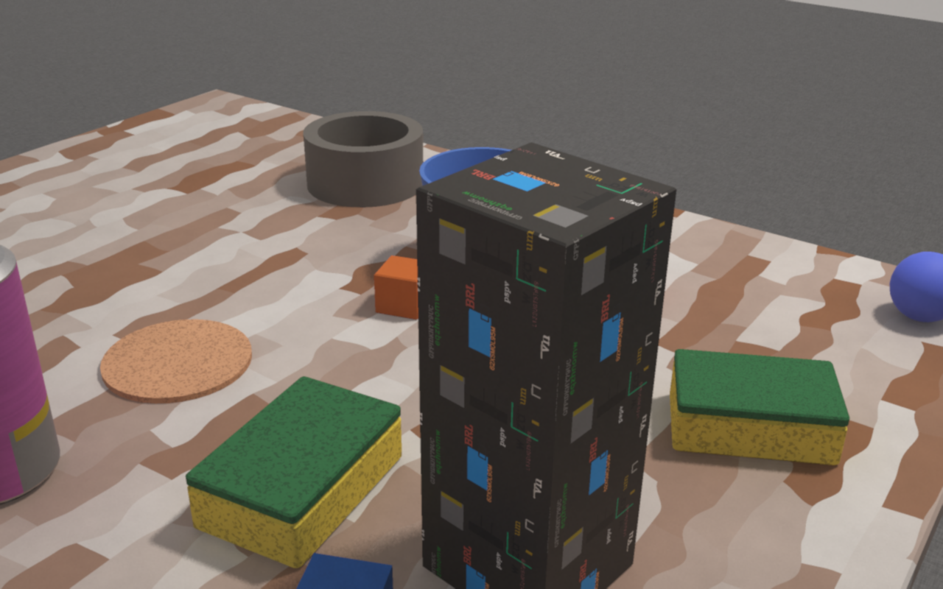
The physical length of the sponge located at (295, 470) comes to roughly ten centimetres.
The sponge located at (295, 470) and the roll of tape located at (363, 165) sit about thirty-eight centimetres from each other.
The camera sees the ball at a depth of sixty-five centimetres.
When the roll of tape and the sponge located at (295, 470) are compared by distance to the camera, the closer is the sponge.
